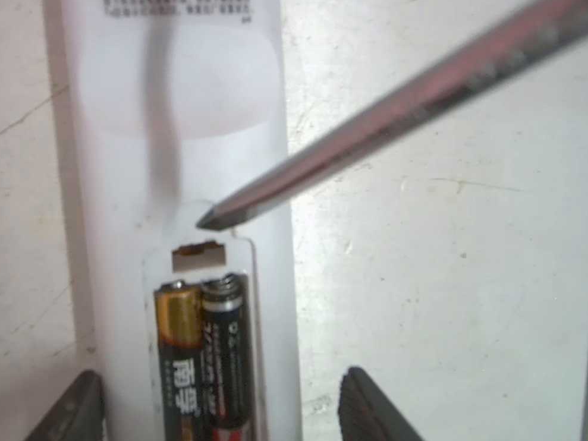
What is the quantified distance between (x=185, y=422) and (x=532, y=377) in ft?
0.409

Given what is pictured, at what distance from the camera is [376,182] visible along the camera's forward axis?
12.2cm

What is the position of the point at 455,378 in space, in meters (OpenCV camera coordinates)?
(0.050, 0.046, 0.147)

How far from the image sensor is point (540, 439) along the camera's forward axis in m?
0.166

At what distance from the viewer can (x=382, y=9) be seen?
0.368ft

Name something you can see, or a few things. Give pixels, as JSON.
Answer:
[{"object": "orange-handled screwdriver", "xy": [452, 88]}]

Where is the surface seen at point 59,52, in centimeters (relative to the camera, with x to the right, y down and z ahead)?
(-5.6, -3.8, 8.4)

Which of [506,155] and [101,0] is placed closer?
[101,0]

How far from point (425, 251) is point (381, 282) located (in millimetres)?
17

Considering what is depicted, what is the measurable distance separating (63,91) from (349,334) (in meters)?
0.102

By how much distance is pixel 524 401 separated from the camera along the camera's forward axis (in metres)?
0.160

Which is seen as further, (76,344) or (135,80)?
(76,344)

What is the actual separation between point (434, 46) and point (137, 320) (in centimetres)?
10.6

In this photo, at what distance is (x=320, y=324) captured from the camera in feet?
0.410

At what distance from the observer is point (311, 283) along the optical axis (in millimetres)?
121

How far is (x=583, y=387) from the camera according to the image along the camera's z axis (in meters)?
0.169

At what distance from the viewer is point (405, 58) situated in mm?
118

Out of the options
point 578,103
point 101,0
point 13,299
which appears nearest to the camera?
point 101,0
